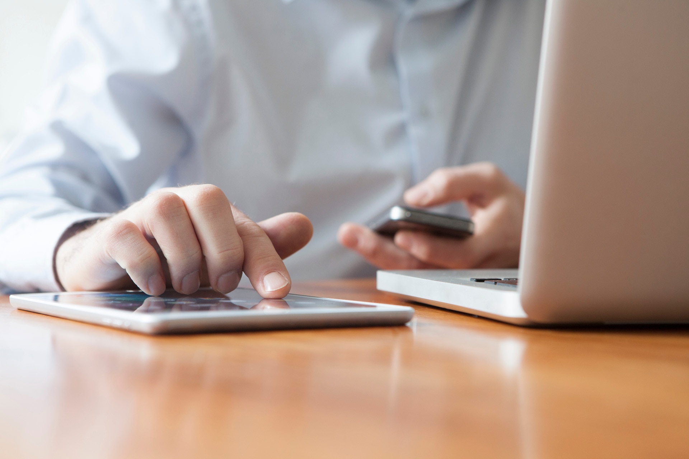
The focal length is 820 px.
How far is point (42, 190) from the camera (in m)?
0.797
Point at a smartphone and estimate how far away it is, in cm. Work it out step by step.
Pixel: (421, 222)
Endpoints: (369, 223), (473, 226)
Apparent size = sqrt((473 - 369)^2 + (226 - 223)^2) = 104 px
Physical size ≈ 9.1 cm
Distance = focal length * physical size / apparent size = 820 * 9.1 / 104 = 71.8 cm
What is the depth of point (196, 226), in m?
0.494
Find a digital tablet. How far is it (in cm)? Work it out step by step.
Pixel: (208, 310)
Endpoints: (9, 302), (412, 313)
Apparent size = sqrt((412 - 9)^2 + (313 - 302)^2) = 403 px
Physical size ≈ 21.1 cm
Distance = focal length * physical size / apparent size = 820 * 21.1 / 403 = 42.9 cm
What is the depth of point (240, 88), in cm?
98.6
